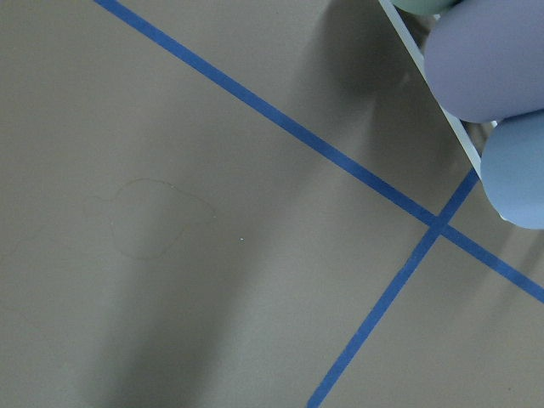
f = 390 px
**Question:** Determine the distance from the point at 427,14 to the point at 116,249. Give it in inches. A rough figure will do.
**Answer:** 11 inches

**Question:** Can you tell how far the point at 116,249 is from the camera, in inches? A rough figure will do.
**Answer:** 13 inches

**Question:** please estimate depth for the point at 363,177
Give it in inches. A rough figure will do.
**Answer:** 12 inches

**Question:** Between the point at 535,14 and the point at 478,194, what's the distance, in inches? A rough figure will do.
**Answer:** 6 inches

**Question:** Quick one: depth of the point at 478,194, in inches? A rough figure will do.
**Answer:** 12 inches

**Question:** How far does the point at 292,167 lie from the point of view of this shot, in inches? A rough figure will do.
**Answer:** 12 inches

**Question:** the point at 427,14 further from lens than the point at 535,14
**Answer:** yes

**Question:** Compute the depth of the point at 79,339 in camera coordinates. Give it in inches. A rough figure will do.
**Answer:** 13 inches

